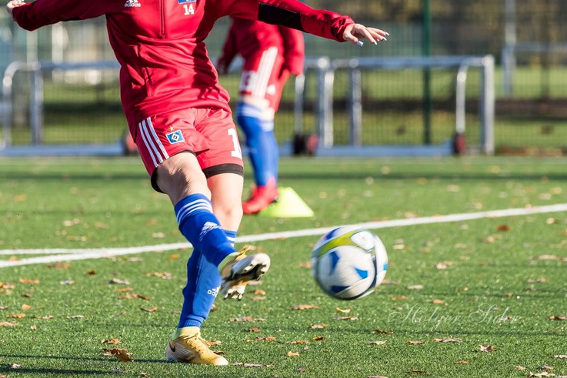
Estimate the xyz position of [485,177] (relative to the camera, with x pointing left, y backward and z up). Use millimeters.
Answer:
(-2082, -27012, 120)

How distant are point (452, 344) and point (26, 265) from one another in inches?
201

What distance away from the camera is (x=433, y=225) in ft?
61.6

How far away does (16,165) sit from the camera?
31449 millimetres

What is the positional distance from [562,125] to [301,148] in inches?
445

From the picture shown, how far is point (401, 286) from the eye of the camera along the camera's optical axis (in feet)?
44.2

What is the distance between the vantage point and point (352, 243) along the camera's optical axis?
9.77 m

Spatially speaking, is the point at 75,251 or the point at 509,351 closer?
the point at 509,351

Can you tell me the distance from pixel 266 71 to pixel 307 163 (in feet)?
39.8

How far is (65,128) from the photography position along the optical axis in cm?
4206

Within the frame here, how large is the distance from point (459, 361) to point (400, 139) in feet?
90.3

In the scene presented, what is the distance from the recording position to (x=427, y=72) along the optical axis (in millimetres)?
35460

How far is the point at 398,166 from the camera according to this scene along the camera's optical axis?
30.4 metres

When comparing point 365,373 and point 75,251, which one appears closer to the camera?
point 365,373

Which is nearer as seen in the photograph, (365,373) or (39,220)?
(365,373)

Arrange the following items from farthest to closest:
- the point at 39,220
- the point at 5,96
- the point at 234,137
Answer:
the point at 5,96 → the point at 39,220 → the point at 234,137

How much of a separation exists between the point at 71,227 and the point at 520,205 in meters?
4.38

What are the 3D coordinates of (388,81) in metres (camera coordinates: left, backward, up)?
(-1.52, -37.89, 1.55)

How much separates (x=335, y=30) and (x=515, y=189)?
46.6 ft

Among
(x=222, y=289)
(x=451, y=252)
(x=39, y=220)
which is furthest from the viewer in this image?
(x=39, y=220)

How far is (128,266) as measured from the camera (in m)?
15.0

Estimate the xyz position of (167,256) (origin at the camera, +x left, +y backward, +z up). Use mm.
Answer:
(703, -15783, -410)

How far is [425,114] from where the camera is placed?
35843 mm
